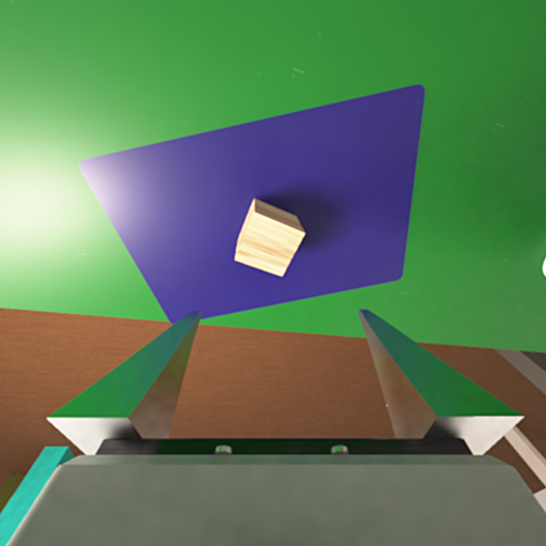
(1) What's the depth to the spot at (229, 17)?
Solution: 6.7 inches
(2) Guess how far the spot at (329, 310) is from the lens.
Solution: 13.0 inches
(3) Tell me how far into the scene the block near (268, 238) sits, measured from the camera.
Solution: 8.3 inches
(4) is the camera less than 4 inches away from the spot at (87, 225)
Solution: No
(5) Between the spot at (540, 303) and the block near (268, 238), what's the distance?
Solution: 17.7 inches
